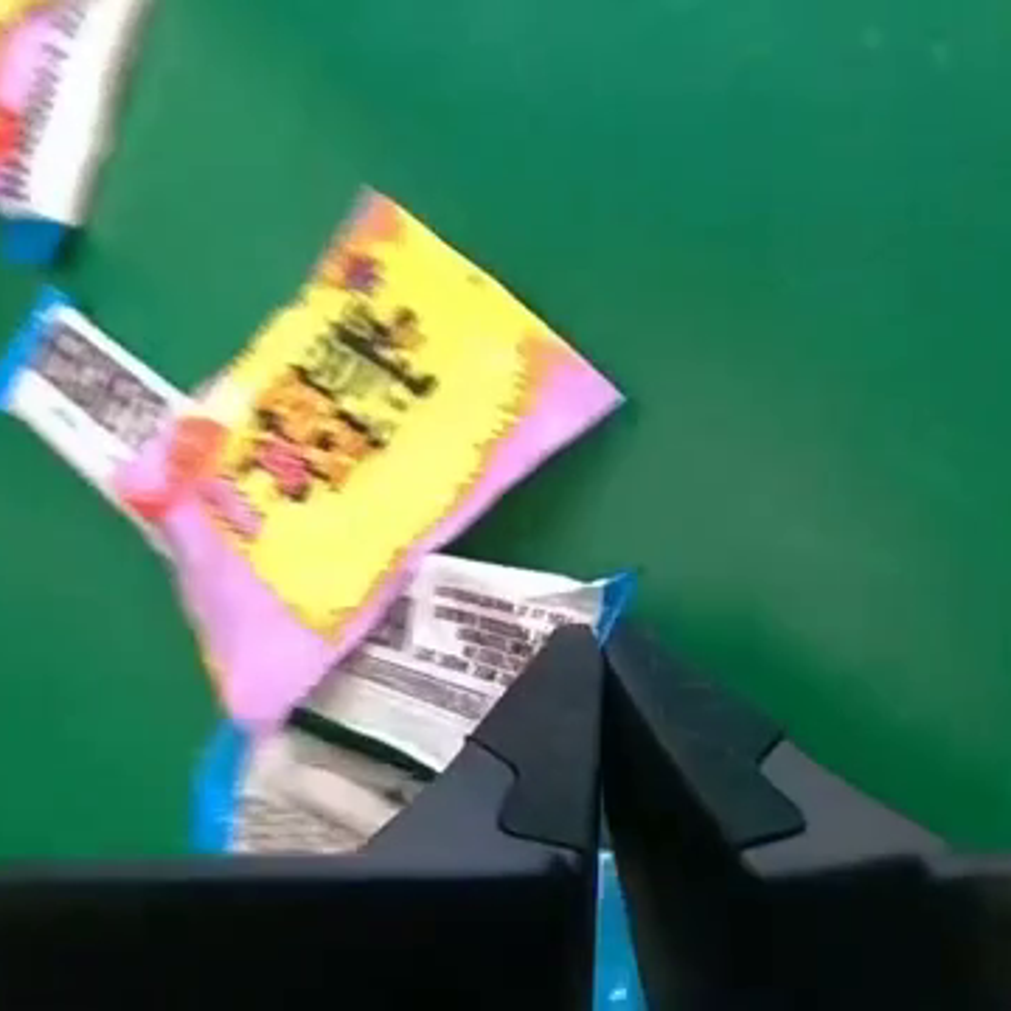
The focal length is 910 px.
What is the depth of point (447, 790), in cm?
6.5
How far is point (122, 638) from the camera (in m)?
0.20
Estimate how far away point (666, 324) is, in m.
0.14
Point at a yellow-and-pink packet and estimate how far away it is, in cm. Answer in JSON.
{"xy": [366, 422], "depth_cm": 16.1}
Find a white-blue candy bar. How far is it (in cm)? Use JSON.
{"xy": [442, 644], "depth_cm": 14.0}
